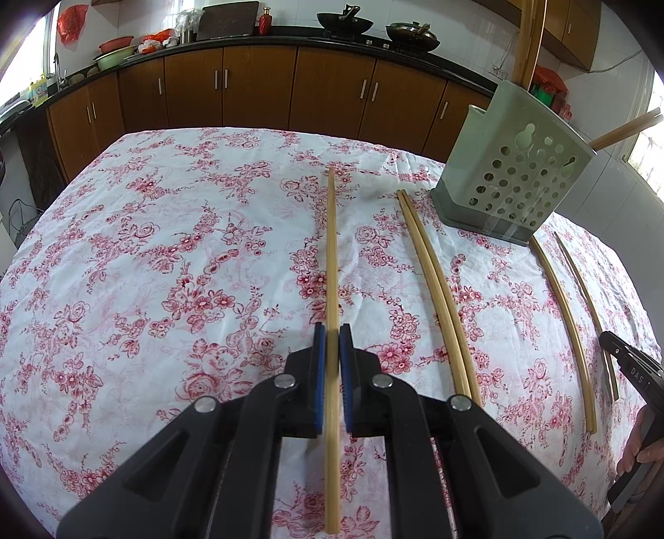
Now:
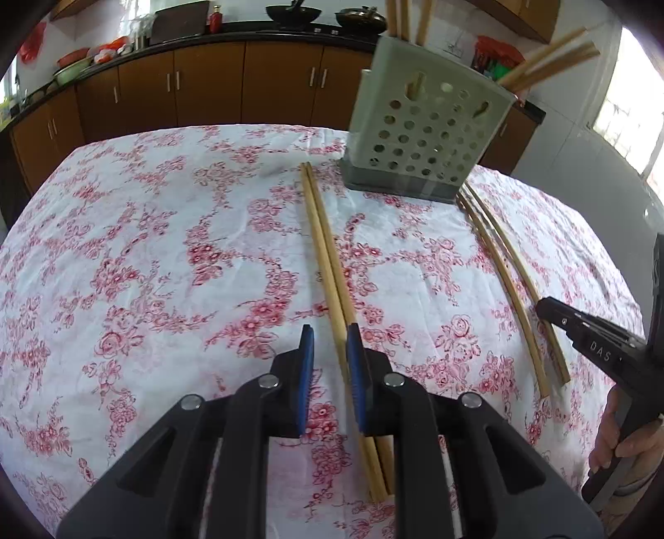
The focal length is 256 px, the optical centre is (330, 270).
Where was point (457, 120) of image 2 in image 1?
[549, 171]
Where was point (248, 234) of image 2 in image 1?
[363, 268]
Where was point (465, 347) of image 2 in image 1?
[542, 388]
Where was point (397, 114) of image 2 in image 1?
[504, 159]
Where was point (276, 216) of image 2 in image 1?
[387, 249]
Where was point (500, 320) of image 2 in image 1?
[565, 363]
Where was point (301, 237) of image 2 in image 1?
[415, 276]
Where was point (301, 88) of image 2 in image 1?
[351, 99]
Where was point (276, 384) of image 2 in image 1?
on the gripper
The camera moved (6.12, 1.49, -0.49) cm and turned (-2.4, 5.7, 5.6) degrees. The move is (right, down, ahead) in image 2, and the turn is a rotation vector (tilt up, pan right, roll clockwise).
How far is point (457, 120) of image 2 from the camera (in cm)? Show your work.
In image 1: (549, 171)
Lens distortion: too large to triangulate
Depth by eye ≈ 16.9 cm
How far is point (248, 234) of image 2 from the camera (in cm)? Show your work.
In image 1: (363, 268)
Lens distortion: small
Corrected for the turn = (363, 268) rotated by (2.4, -5.7, -5.6) degrees = (337, 255)
Shift in x = 337 - 248 = 89 px
Pixels from centre = 337 - 330 = 7 px
Depth = (focal length × move right - pixels from centre × move ahead) / shift = (256 × 6.12 - 7 × (-0.49)) / 89 = (1566.72 - (-3.43)) / 89 = 1570.15 / 89 = 17.6 cm
